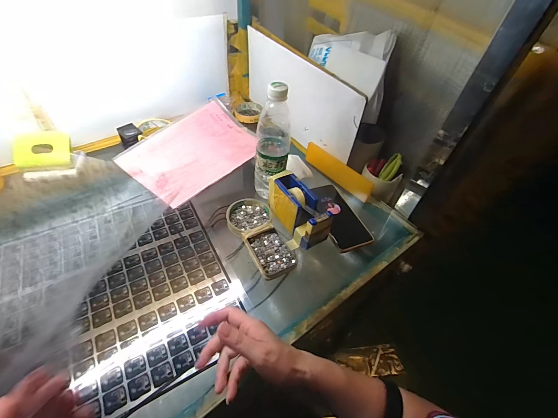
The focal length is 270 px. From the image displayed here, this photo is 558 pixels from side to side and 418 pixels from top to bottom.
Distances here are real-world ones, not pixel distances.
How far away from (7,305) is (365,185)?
0.64 metres

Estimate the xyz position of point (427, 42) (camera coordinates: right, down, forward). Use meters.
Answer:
(0.276, -0.310, 0.510)

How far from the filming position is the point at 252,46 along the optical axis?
0.73m

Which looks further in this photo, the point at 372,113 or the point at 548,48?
the point at 372,113

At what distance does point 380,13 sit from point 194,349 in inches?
28.50

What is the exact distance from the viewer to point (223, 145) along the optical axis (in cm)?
68.7

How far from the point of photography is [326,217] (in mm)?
449

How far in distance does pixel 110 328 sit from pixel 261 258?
23.7cm

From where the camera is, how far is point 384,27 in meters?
0.58

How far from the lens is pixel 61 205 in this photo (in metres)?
0.52

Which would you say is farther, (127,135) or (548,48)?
(127,135)

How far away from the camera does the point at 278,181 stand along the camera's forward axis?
49.4 cm

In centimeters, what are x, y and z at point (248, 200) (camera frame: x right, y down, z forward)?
(-6.1, -1.6, 54.7)

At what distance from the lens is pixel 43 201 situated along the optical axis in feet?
1.70

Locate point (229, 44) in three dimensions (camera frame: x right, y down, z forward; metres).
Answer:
(-0.136, -0.453, 0.753)

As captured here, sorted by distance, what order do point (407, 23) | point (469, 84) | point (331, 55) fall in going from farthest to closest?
point (331, 55), point (407, 23), point (469, 84)

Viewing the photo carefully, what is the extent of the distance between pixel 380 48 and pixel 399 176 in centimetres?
26.8

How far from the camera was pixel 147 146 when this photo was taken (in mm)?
658

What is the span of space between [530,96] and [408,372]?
1.12 metres

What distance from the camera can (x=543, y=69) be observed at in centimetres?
39.6

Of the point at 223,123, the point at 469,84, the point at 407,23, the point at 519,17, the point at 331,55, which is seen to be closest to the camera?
the point at 519,17

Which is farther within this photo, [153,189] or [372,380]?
[153,189]

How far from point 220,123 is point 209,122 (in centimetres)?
2.9
